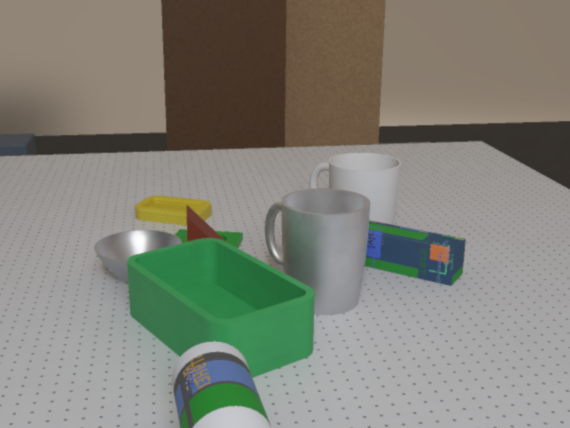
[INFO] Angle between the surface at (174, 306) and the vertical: 0°
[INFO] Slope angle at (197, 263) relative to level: 90°
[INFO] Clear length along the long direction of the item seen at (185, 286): 15.8 centimeters
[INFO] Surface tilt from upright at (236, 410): 83°
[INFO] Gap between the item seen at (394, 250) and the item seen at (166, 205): 21.0 centimeters
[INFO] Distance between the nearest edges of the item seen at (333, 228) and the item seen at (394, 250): 5.9 centimeters
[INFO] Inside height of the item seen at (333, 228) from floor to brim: 9.7 centimeters
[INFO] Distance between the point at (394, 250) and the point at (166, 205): 34.0 centimeters
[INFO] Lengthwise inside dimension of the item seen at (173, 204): 7.6 centimeters
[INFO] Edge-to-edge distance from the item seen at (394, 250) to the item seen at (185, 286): 15.0 centimeters
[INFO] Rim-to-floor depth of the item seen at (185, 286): 4.7 centimeters
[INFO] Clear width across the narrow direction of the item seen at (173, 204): 4.3 centimeters
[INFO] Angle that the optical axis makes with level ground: 19°
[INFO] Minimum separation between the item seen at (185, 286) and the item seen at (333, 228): 2.8 centimeters
